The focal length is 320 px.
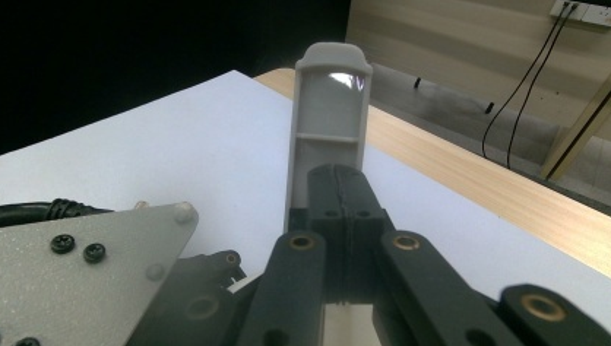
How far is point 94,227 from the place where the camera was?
0.263 feet

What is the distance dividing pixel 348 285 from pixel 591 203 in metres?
1.59

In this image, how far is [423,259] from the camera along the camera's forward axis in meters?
0.07

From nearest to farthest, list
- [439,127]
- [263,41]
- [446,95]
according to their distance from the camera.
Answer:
1. [263,41]
2. [439,127]
3. [446,95]

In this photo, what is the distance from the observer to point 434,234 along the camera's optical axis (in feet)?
0.88

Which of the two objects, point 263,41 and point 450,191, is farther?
point 263,41

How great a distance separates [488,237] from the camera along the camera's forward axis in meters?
0.27

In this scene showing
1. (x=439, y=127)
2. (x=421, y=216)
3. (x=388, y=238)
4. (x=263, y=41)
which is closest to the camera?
(x=388, y=238)

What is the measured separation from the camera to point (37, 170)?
1.032ft

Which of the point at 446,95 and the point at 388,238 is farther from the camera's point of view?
the point at 446,95

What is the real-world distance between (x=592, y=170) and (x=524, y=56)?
67.6 centimetres

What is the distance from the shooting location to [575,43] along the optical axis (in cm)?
101.6

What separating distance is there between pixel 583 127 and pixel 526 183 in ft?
3.58

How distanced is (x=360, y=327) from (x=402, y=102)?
5.594 ft

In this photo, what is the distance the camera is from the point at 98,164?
1.057 ft

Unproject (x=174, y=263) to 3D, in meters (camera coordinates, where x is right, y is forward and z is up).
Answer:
(-0.035, 0.084, -0.024)

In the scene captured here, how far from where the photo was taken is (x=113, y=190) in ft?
0.97

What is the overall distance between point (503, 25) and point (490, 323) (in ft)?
4.44

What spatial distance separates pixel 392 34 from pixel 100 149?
1.30 meters

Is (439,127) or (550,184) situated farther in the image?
(439,127)

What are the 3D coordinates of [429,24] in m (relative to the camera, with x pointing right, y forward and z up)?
(0.486, 1.242, 0.587)

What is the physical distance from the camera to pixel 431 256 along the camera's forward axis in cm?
6.5

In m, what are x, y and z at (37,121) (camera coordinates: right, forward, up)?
(-0.519, 0.609, 0.099)
